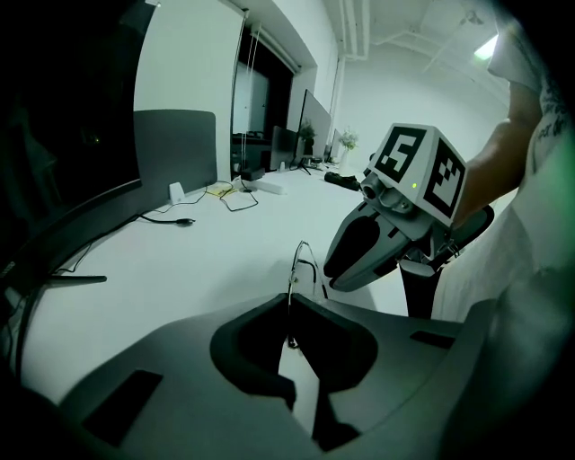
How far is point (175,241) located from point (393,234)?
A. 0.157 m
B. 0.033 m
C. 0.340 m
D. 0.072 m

C

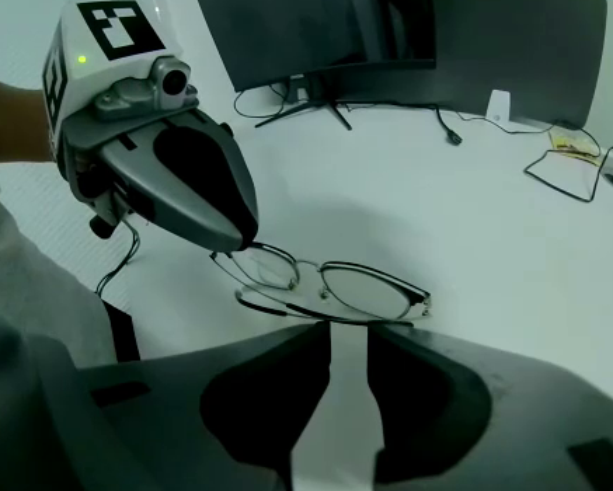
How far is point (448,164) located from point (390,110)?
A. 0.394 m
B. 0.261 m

B

